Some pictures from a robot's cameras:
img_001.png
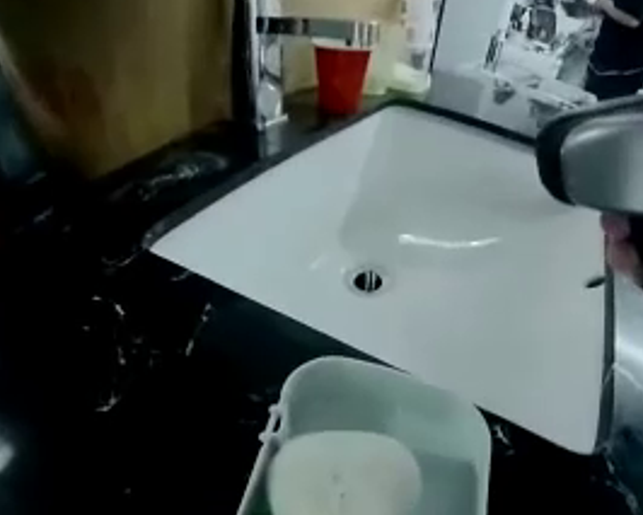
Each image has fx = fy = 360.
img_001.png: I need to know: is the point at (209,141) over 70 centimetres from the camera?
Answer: no
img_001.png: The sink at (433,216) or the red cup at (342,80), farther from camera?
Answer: the red cup
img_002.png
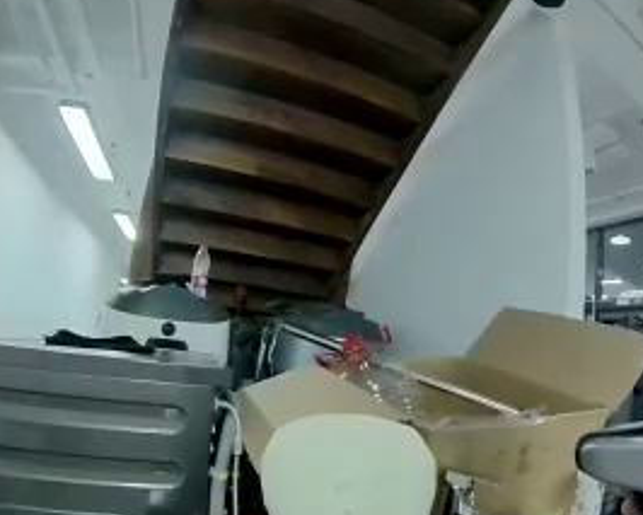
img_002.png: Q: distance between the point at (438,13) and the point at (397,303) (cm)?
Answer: 148.3 centimetres
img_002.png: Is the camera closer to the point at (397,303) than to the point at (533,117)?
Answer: no
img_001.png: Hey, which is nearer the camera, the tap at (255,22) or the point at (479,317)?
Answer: the point at (479,317)
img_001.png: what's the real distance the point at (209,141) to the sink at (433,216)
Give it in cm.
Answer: 23.2 centimetres
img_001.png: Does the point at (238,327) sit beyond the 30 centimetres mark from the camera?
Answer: no
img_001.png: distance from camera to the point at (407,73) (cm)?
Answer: 57.3 centimetres
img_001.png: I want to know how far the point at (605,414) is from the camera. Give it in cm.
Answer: 14.2 centimetres
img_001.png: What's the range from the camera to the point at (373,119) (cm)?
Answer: 47.9 centimetres
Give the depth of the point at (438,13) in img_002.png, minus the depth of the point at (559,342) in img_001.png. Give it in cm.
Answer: 135.4 centimetres
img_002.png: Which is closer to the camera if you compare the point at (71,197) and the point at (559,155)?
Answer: the point at (559,155)
